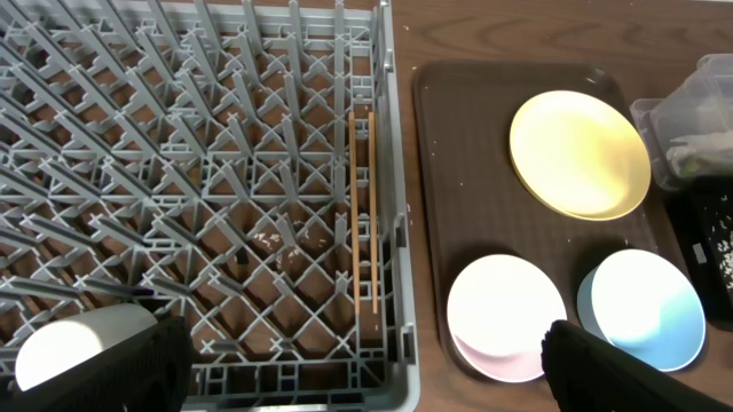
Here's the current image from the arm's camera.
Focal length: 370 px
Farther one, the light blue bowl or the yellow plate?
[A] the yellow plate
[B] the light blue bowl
A
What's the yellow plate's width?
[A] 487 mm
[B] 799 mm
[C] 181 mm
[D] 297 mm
C
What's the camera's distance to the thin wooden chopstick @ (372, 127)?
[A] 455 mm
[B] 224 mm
A
